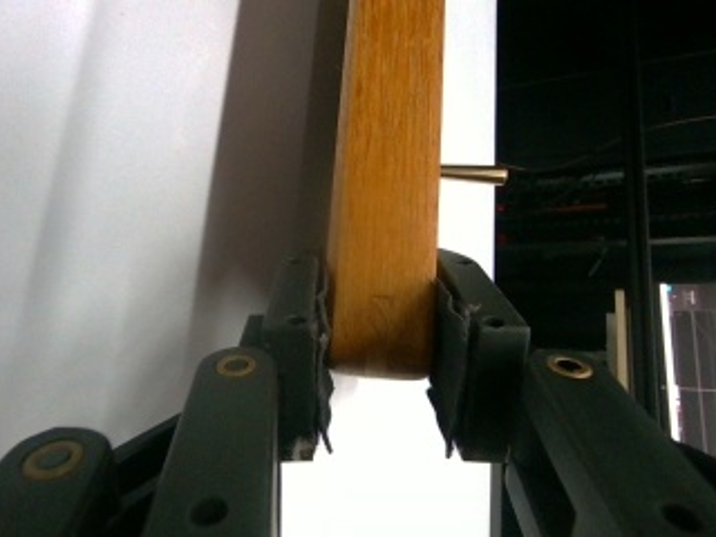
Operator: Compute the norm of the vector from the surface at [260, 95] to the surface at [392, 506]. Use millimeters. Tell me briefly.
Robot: ~210 millimeters
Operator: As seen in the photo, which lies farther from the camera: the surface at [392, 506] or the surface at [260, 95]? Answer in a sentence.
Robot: I'd go with the surface at [392, 506].
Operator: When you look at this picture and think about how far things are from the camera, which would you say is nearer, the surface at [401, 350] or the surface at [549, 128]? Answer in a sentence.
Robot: The surface at [401, 350] is nearer the lens.
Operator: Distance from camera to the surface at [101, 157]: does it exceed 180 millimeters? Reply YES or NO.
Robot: NO
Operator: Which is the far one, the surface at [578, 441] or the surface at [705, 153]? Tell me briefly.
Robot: Farther: the surface at [705, 153]
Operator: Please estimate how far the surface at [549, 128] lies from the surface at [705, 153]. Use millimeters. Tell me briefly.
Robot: Roughly 467 millimeters.
